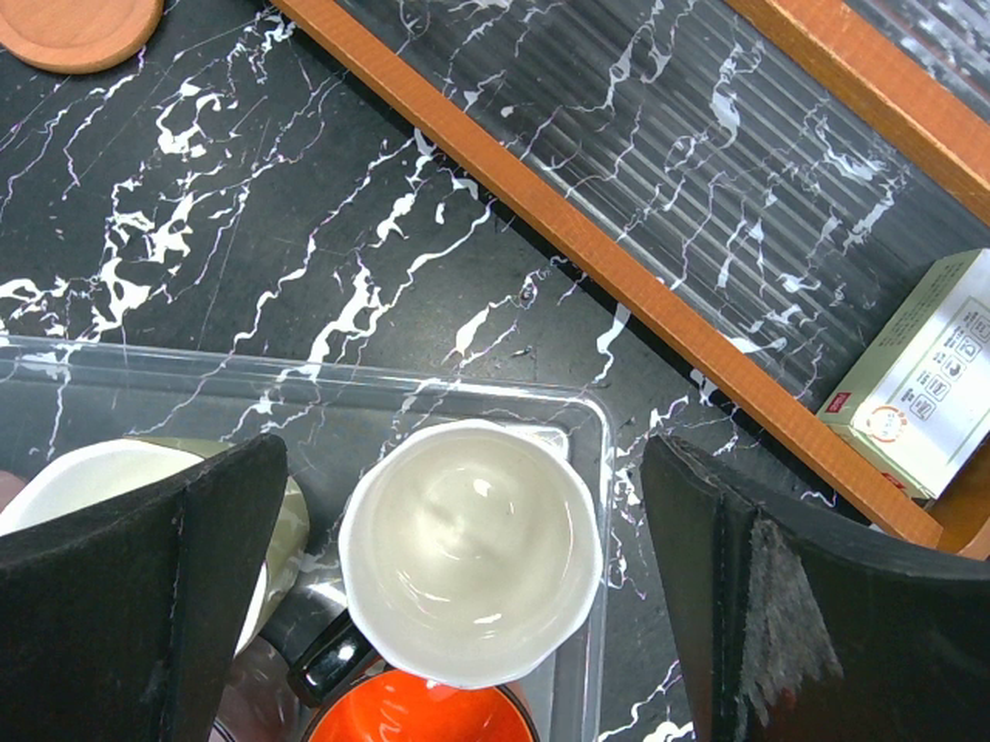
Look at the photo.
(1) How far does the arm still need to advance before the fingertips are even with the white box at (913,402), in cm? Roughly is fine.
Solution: The white box at (913,402): 8 cm.
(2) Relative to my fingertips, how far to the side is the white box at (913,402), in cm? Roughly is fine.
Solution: It's 20 cm right.
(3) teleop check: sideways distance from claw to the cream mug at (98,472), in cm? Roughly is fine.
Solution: For the cream mug at (98,472): 12 cm left.
